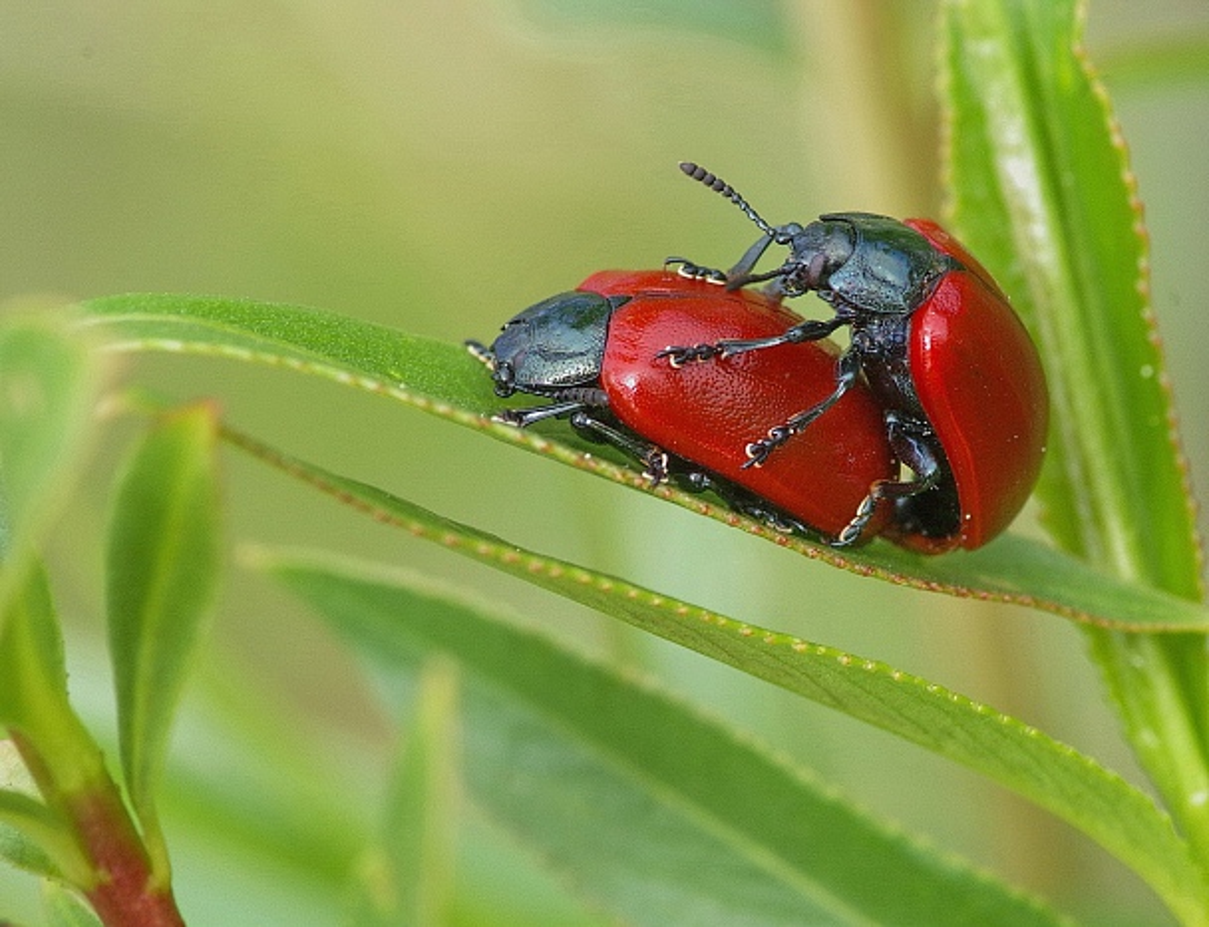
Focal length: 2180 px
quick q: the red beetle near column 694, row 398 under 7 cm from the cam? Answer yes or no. yes
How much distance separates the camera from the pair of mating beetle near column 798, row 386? 5.1 cm
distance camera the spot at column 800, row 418 5.0 cm
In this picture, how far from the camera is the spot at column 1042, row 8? 5.0 cm
